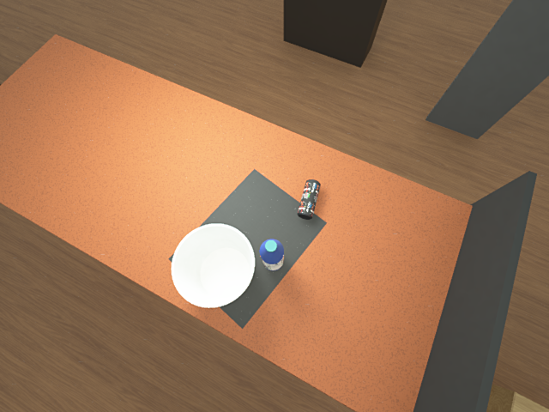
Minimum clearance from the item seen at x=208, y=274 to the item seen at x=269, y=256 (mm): 18 millimeters
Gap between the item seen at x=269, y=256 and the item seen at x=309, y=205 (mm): 135 millimeters
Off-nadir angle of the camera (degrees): 21°
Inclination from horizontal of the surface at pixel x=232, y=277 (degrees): 0°
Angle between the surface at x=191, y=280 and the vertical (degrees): 10°
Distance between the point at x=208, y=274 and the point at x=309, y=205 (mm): 401 millimeters
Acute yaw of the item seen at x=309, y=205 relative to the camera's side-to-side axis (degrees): 74°
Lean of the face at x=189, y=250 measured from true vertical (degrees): 8°
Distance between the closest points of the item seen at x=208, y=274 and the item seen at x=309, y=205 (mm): 210 millimeters
